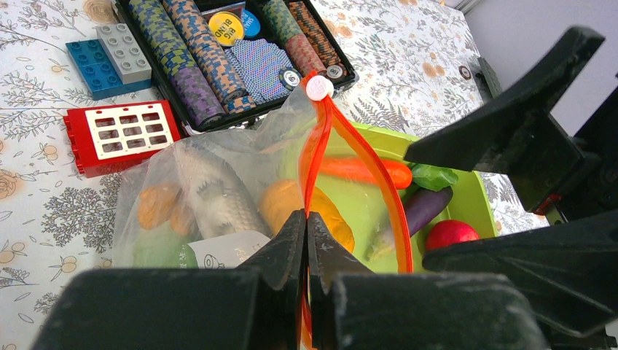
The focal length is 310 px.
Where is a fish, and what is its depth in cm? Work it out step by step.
Position in the image: (219, 200)
Edge pixels: (191, 208), (241, 180)
Apparent size = √((241 − 191)² + (208 − 180)²) = 57 px
Real size ≈ 4.4 cm
Depth = focal length × real size ÷ apparent size = 310 × 4.4 ÷ 57 = 23.9 cm
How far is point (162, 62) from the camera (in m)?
0.367
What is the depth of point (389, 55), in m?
0.644
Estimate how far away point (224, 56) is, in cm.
39.7
